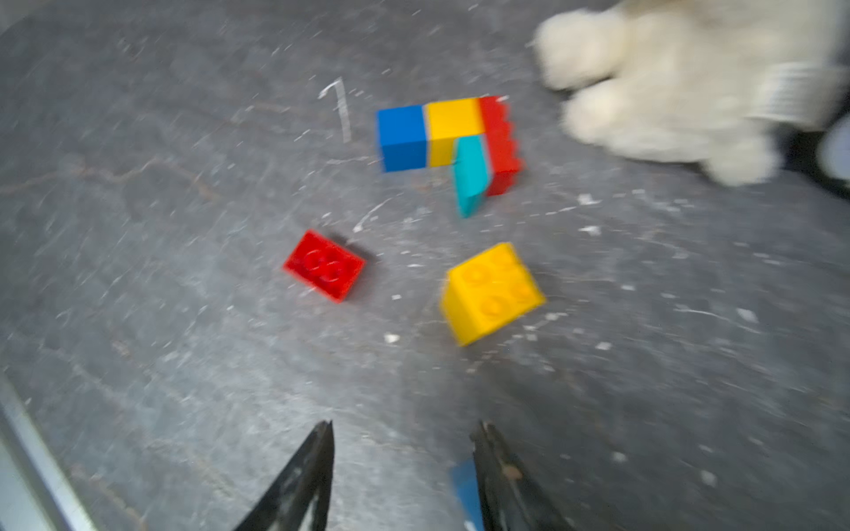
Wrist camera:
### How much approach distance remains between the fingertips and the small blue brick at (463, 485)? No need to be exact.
4 cm

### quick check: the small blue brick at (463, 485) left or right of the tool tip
Right

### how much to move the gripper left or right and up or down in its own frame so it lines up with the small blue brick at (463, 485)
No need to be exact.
3 cm right and 10 cm down

